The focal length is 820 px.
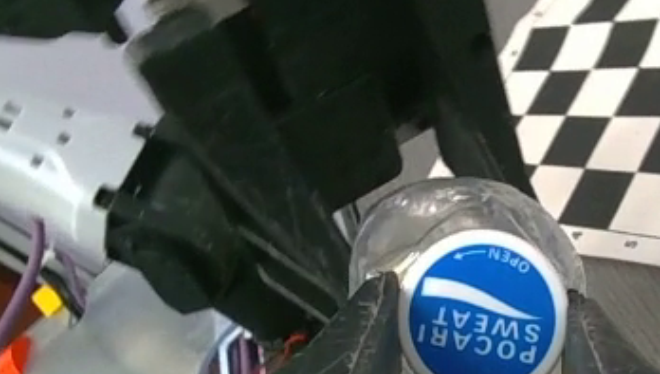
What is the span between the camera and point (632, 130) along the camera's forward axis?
43.6 cm

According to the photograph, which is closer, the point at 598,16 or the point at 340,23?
the point at 340,23

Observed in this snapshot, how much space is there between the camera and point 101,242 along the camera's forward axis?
18.70 inches

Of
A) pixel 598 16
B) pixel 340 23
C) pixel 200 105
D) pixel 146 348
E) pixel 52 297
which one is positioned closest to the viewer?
pixel 200 105

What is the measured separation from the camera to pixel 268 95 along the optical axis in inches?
9.63

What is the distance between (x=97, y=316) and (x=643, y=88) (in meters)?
0.56

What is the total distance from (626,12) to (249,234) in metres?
0.35

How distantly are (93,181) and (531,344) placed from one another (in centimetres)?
35.2

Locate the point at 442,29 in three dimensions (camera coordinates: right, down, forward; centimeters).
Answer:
(3.1, -4.3, 22.5)

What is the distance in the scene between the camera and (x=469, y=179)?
0.746 ft

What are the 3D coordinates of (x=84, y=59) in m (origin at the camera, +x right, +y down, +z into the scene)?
(-0.203, -0.108, 0.762)

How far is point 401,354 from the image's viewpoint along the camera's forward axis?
111mm

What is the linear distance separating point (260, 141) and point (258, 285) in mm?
299

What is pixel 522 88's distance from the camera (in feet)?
1.76

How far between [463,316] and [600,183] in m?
0.31

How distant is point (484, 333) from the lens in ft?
0.48

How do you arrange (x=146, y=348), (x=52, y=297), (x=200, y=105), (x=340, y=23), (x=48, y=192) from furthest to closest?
(x=52, y=297) → (x=146, y=348) → (x=48, y=192) → (x=340, y=23) → (x=200, y=105)

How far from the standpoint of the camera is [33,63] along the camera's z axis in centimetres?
75.8

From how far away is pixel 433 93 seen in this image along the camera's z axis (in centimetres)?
24.7

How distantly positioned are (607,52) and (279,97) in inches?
12.37

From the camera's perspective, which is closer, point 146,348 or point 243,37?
point 243,37

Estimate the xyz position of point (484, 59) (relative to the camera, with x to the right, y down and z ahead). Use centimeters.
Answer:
(4.4, -3.6, 23.1)

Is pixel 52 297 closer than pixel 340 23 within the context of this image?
No
